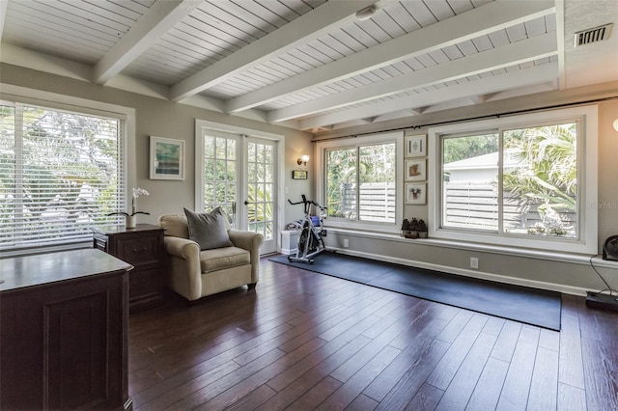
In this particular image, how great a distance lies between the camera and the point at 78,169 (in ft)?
10.6

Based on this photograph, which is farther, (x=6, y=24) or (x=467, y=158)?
(x=467, y=158)

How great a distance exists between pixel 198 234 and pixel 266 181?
2072 millimetres

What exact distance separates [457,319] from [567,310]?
122 centimetres

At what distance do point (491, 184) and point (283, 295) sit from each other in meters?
3.21

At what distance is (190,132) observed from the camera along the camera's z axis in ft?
13.7

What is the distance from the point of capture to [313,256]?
5.22m

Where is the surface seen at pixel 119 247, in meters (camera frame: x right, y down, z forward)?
(-1.78, 0.39, 2.83)

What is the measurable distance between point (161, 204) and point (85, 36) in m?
1.93

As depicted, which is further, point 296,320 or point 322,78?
point 322,78

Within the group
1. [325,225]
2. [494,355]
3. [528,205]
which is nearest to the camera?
[494,355]

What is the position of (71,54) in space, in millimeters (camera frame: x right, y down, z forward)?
(-2364, -1507, 3008)

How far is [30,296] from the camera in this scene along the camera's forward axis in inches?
48.9

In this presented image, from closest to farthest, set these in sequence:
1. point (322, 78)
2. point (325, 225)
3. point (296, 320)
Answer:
point (296, 320)
point (322, 78)
point (325, 225)

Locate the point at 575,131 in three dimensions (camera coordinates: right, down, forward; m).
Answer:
(3.16, -0.87, 3.57)

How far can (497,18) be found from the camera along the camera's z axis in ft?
6.98

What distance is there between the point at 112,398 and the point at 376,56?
3.10 metres

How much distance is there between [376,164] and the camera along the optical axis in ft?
17.5

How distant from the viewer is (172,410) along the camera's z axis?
5.23 feet

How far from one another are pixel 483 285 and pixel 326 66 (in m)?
3.24

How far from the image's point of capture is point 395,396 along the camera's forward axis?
1734 millimetres

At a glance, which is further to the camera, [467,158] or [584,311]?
[467,158]

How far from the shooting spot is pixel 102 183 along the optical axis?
3.40 m
